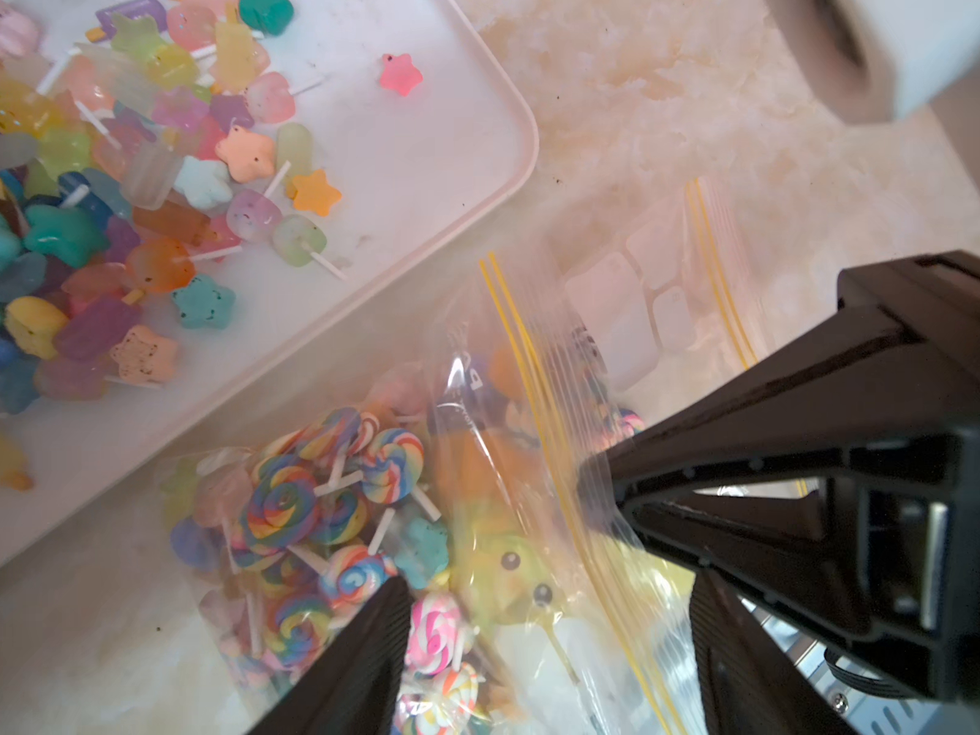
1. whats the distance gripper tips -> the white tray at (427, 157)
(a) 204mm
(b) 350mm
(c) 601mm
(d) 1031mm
a
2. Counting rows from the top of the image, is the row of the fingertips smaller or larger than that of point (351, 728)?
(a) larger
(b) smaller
b
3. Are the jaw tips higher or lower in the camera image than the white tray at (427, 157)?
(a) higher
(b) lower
b
